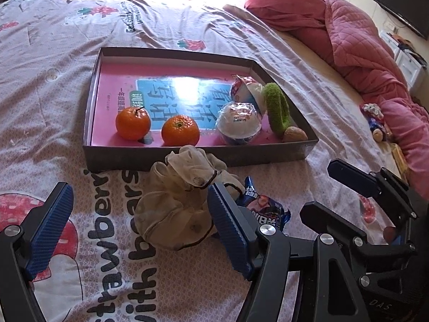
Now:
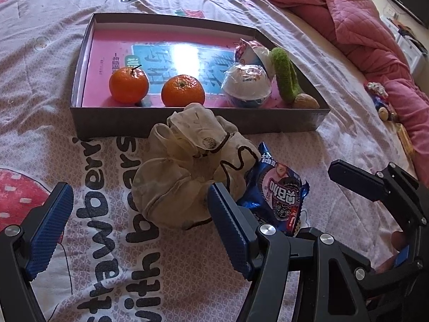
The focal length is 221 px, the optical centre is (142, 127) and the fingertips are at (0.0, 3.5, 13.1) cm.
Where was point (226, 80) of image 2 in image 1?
[220, 119]
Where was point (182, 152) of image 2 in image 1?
[176, 187]
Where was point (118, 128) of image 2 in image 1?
[123, 163]
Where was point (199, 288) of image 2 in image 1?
[188, 298]
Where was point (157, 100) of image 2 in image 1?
[158, 136]
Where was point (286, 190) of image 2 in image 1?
[267, 218]
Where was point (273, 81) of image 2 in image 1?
[264, 116]
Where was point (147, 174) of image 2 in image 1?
[147, 204]
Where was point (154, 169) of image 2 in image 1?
[153, 200]
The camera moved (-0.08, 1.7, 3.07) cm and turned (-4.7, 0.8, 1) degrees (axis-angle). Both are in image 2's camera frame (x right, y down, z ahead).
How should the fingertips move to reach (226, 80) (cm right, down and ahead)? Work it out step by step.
Match in image 1: (220, 119)
Lens distortion: too large to triangulate
Estimated depth ≈ 20.1 cm
Right of the camera ≈ 8.2 cm
Down from the camera ≈ -4.5 cm
From the fingertips = (right, down, depth) - fingertips = (8.2, -4.5, 20.1) - (0.0, 3.5, 13.1) = (8.2, -8.0, 7.0) cm
Between the fingers? no
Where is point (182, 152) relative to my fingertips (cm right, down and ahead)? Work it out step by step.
Match in image 1: (176, 187)
Lens distortion: too large to triangulate
Estimated depth ≈ 14.4 cm
Right of the camera = (x - centre x) × depth / focal length = (182 - 142) × 14.4 / 221 = 2.6 cm
Down from the camera = (y - centre y) × depth / focal length = (152 - 127) × 14.4 / 221 = 1.6 cm
From the fingertips = (right, down, depth) - fingertips = (2.6, 1.6, 14.4) - (0.0, 3.5, 13.1) = (2.6, -1.9, 1.3) cm
Between the fingers? no
